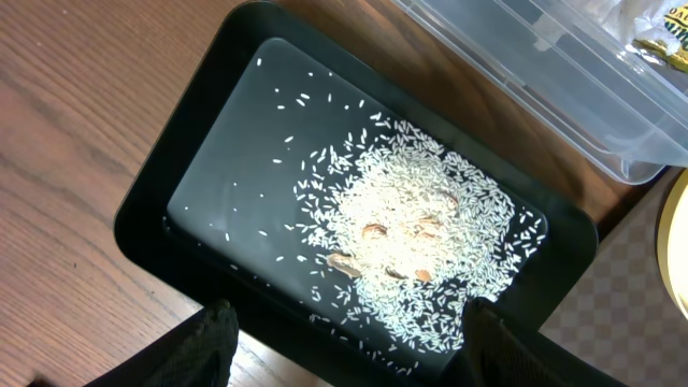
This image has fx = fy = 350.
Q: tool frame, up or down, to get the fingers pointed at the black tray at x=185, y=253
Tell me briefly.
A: It's down in the gripper's frame.
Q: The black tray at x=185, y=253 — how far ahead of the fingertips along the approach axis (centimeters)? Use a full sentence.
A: The axial distance from the jaws to the black tray is 14.5 cm.
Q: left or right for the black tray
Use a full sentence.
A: To grasp the black tray, the jaws have to slide left.
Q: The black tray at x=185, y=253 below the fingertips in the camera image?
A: No.
